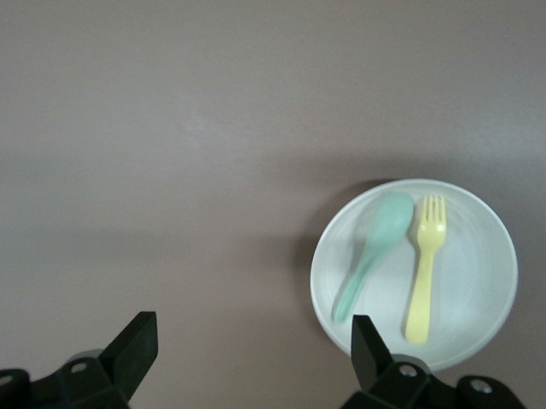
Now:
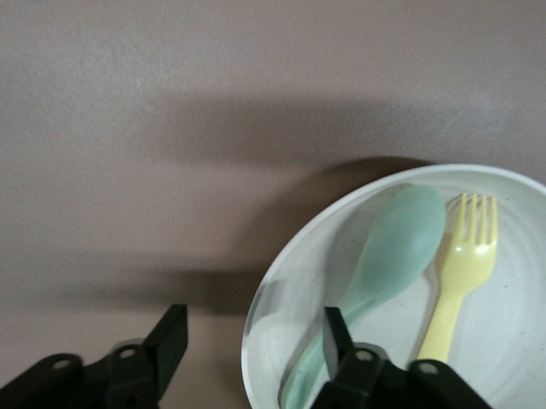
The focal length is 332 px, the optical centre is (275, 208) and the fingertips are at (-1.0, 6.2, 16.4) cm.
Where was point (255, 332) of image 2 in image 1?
[317, 272]
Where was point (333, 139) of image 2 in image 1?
[352, 171]
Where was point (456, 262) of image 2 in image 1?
[425, 233]
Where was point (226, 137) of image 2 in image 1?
[299, 174]
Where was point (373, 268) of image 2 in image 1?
[376, 237]
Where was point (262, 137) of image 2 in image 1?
[316, 173]
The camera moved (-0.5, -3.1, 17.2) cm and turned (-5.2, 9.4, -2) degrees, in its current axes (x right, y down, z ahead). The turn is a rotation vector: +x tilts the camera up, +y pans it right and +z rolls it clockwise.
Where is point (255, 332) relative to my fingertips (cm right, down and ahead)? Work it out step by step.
Same point in image 1: (317, 272)
Lens distortion: small
Corrected for the turn = (317, 272) rotated by (5.2, -9.4, 2) degrees = (260, 241)
Parallax in y = 241 - 332 = -91 px
Pixels from centre = 241 - 208 = 33 px
Depth = (focal length × move down - pixels from centre × move ahead) / parallax = (332 × (-3.1) - 33 × 17.2) / (-91) = (-1029.2 - 567.6) / (-91) = -1596.8 / (-91) = 17.5 cm
Right of the camera = (x - centre x) × depth / focal length = (255 - 275) × 17.5 / 332 = -1.1 cm
Down from the camera = (y - centre y) × depth / focal length = (332 - 208) × 17.5 / 332 = 6.5 cm
From the fingertips = (right, down, depth) - fingertips = (-1.1, 6.5, 17.5) - (-1.0, 6.2, 16.4) = (-0.1, 0.3, 1.1) cm
Between the fingers? maybe
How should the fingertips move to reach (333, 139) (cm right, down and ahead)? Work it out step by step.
Same point in image 1: (352, 171)
Lens distortion: small
Corrected for the turn = (352, 171) rotated by (5.2, -9.4, 2) degrees = (299, 143)
Parallax in x = 299 - 333 = -34 px
Pixels from centre = 299 - 275 = 24 px
Depth = (focal length × move right - pixels from centre × move ahead) / parallax = (332 × (-0.5) - 24 × 17.2) / (-34) = (-166 - 412.8) / (-34) = -578.8 / (-34) = 17.0 cm
Right of the camera = (x - centre x) × depth / focal length = (333 - 275) × 17.0 / 332 = 3.0 cm
Down from the camera = (y - centre y) × depth / focal length = (139 - 208) × 17.0 / 332 = -3.5 cm
From the fingertips = (right, down, depth) - fingertips = (3.0, -3.5, 17.0) - (-1.0, 6.2, 16.4) = (4.0, -9.7, 0.6) cm
Between the fingers? no
